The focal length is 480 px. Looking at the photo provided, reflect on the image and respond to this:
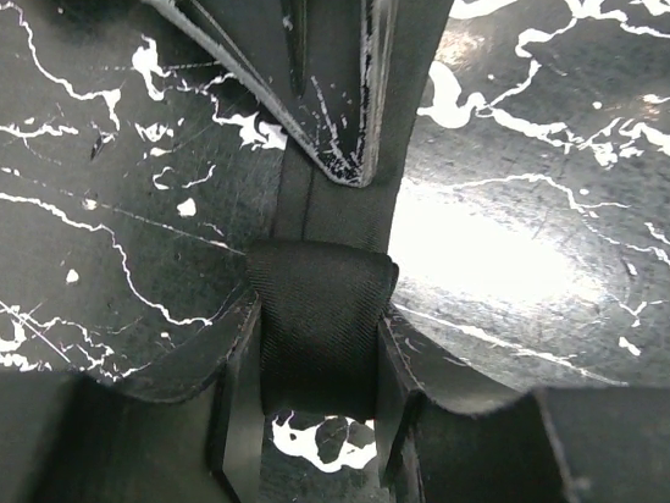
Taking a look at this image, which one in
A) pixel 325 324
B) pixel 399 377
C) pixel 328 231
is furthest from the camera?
pixel 328 231

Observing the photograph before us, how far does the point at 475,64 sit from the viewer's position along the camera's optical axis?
0.170m

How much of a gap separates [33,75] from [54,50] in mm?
12

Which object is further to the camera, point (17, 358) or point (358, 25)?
point (17, 358)

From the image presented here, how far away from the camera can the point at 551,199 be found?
0.171 meters

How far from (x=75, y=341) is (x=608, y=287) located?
0.634 feet

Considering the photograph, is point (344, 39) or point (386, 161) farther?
point (386, 161)

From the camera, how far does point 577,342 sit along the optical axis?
171 millimetres

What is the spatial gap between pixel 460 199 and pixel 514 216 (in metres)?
0.020

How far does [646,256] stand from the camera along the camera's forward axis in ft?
0.561

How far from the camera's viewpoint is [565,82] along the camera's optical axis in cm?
17.1

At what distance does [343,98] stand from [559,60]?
8.9cm

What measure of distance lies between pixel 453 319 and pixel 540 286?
33 mm

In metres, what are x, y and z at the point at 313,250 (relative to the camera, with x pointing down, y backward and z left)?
(0.000, -0.128, 0.006)

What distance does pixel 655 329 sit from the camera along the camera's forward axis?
171mm

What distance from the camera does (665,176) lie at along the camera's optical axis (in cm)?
17.1

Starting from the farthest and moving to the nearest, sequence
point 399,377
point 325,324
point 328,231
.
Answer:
point 328,231 → point 325,324 → point 399,377

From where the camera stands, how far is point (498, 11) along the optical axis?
17.0 cm

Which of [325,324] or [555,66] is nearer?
[325,324]

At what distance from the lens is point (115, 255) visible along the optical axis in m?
0.170

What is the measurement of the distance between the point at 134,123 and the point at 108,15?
1.64 inches

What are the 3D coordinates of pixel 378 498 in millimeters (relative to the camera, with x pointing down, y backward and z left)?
(35, -68, -6)

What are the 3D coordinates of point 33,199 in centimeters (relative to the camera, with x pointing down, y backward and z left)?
(-1.9, -17.0, 11.0)
